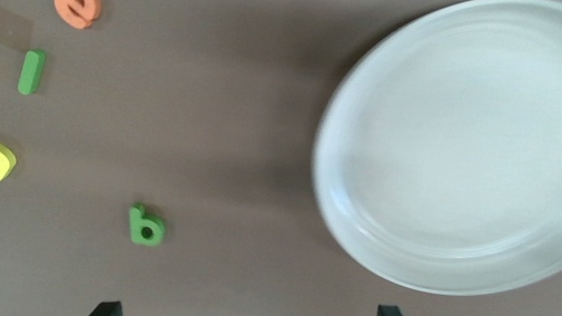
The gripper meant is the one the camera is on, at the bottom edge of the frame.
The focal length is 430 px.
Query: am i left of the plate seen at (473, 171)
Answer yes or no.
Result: Yes.
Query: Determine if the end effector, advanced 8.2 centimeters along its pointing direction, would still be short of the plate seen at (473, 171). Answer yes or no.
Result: Yes.
